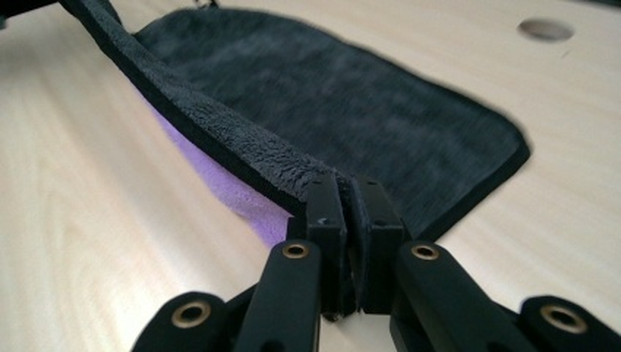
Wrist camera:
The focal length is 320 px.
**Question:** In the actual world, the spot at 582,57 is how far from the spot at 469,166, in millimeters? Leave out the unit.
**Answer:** 186

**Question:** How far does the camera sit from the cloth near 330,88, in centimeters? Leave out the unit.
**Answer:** 28

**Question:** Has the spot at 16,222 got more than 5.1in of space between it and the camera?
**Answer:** yes

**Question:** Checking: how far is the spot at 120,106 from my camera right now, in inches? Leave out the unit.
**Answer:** 12

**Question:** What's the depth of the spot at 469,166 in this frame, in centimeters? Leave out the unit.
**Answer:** 21

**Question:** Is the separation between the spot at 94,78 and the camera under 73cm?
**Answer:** yes

